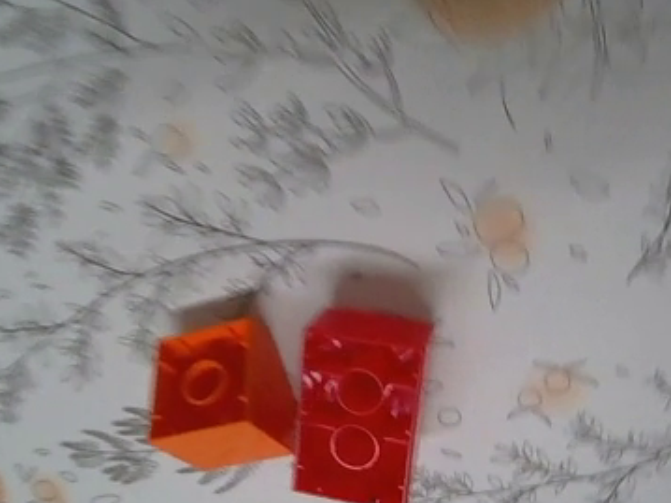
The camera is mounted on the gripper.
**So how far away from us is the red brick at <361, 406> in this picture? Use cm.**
~18.7 centimetres.

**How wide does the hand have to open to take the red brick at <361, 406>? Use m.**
~0.031 metres.

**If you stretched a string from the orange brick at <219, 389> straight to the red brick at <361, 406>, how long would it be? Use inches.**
~1.5 inches.

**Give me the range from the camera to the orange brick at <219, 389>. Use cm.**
~19.6 centimetres.

